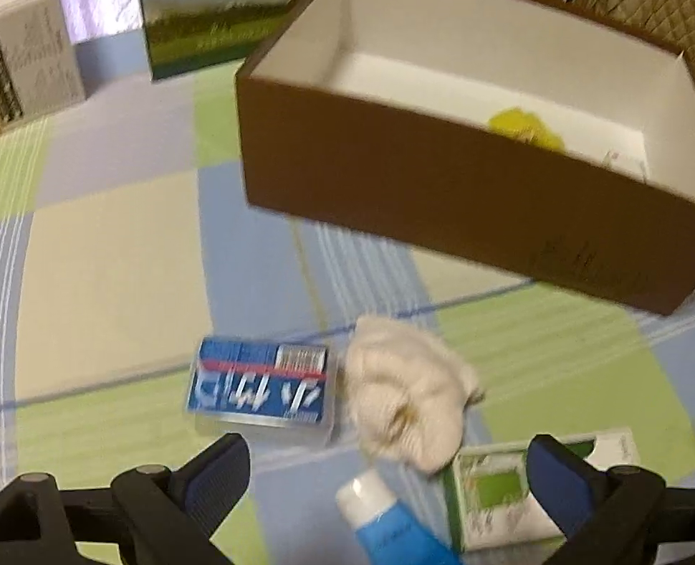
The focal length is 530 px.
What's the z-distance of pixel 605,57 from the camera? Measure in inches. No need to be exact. around 18 in
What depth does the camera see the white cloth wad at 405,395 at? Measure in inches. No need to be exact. around 10 in
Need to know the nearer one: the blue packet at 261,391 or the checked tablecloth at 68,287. the blue packet
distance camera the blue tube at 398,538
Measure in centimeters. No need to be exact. around 25 cm
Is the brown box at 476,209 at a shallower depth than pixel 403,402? no
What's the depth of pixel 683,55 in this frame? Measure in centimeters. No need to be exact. around 40 cm
